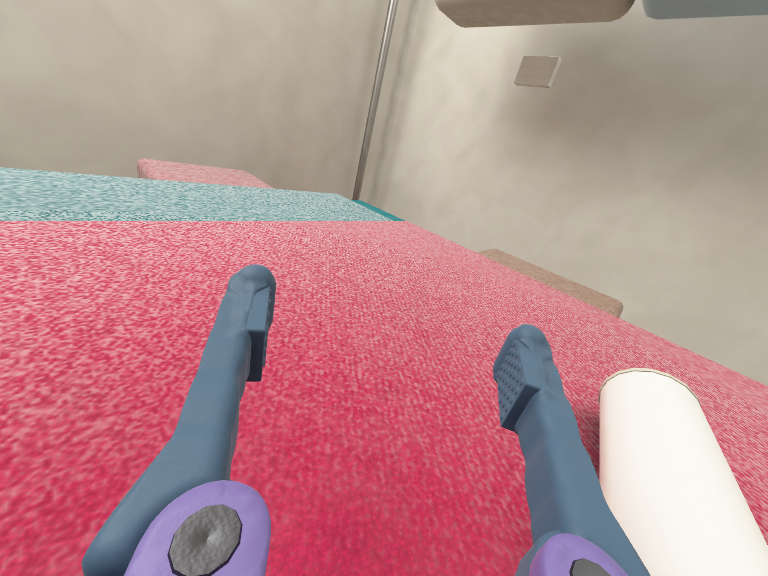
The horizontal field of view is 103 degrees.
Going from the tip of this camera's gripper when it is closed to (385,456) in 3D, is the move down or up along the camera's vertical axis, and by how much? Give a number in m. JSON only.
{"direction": "down", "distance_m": 0.102}

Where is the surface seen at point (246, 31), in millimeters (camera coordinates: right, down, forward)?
(-761, -1419, 1678)

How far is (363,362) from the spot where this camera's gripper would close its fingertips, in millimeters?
169

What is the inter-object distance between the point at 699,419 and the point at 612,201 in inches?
71.99

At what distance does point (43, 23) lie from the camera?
1227 millimetres

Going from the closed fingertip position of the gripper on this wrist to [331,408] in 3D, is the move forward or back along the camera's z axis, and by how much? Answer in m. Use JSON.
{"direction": "forward", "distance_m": 0.101}

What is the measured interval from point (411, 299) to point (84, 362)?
0.340 metres

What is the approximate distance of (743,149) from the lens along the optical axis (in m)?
1.302

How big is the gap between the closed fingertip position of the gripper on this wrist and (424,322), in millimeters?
260

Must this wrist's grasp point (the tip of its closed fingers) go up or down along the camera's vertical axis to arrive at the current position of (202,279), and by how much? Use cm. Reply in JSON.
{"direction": "up", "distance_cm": 2.5}

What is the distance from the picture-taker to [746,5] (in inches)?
34.52

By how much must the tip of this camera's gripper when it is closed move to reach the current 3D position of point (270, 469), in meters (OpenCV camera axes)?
(-0.073, 0.095, 0.050)

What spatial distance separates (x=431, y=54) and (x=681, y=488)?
2773 millimetres

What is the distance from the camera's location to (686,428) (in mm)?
203

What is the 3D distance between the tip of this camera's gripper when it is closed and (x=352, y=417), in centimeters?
13.2

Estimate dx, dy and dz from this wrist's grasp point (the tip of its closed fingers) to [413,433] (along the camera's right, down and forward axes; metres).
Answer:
(0.019, 0.097, 0.098)

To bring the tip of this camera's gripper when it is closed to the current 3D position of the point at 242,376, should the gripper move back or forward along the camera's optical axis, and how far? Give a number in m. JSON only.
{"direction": "back", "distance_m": 0.050}

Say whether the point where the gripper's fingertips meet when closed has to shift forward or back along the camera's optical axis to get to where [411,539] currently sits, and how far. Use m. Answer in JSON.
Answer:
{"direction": "forward", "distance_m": 0.035}

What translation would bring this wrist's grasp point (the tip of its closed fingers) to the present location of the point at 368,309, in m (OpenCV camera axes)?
(-0.023, 0.012, 0.250)

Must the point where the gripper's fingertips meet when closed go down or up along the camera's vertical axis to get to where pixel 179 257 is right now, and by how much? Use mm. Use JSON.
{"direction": "up", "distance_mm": 54}
